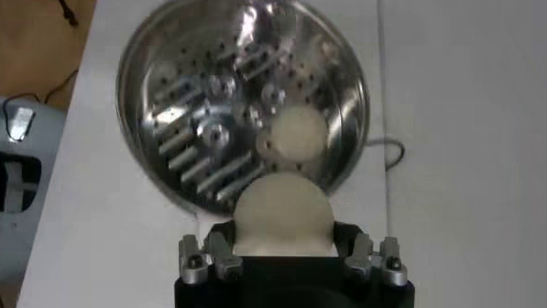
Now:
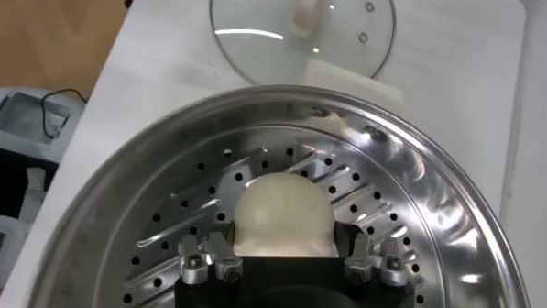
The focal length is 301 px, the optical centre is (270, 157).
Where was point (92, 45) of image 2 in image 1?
[36, 57]
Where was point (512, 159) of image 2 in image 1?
[385, 56]
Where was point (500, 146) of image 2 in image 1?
[376, 50]
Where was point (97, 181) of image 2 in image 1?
[137, 34]
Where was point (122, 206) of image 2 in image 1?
[143, 71]
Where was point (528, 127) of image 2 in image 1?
[389, 34]
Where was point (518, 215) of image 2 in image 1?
[392, 87]
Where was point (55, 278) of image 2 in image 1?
[124, 85]
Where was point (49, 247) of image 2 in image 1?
[119, 67]
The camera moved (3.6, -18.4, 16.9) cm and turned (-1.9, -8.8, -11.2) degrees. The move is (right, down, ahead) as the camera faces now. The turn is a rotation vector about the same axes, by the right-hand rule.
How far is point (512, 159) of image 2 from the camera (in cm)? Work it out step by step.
In image 1: (385, 56)
Lens distortion: small
With the camera's turn undone = (385, 56) rotated by (1.9, 8.8, 11.2) degrees = (464, 68)
Shift in y = 68 - 159 = -91 px
Pixels from centre = 68 - 157 = -89 px
Depth = (focal length · move down - pixels from centre · move ahead) / shift = (301 · (-18.4) - (-89) · 16.9) / (-91) = (-5538.4 - (-1504.1)) / (-91) = -4034.3 / (-91) = 44.3 cm
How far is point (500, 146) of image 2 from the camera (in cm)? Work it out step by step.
In image 1: (376, 50)
Lens distortion: small
With the camera's turn undone = (376, 50) rotated by (1.9, 8.8, 11.2) degrees = (455, 60)
Shift in y = 60 - 146 = -86 px
Pixels from centre = 60 - 157 = -97 px
Depth = (focal length · move down - pixels from centre · move ahead) / shift = (301 · (-18.4) - (-97) · 16.9) / (-86) = (-5538.4 - (-1639.3)) / (-86) = -3899.1 / (-86) = 45.3 cm
